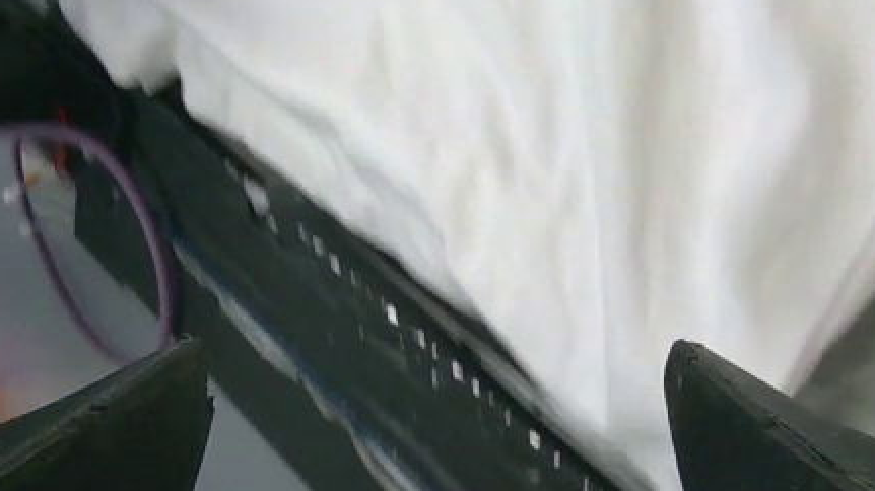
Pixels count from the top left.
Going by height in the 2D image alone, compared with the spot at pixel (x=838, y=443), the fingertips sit higher.
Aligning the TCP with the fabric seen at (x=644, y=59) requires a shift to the right.
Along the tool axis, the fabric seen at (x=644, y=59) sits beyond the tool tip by 4.6in.
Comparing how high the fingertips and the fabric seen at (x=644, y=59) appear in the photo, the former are lower.
